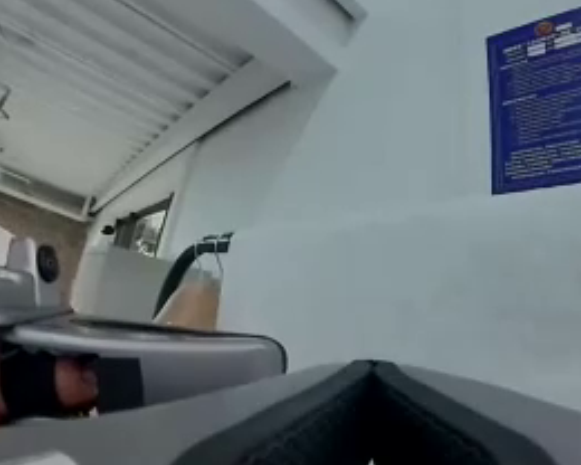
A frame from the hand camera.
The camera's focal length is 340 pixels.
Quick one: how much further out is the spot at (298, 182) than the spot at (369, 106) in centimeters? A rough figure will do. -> About 19 centimetres
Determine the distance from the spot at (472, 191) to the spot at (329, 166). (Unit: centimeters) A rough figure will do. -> About 52 centimetres
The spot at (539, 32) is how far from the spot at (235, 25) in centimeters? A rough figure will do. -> About 100 centimetres
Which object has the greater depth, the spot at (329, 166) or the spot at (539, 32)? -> The spot at (329, 166)
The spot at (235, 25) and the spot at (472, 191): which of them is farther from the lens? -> The spot at (235, 25)
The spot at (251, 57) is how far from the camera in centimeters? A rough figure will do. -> About 167 centimetres
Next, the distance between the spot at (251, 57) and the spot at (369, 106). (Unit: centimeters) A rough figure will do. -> About 98 centimetres
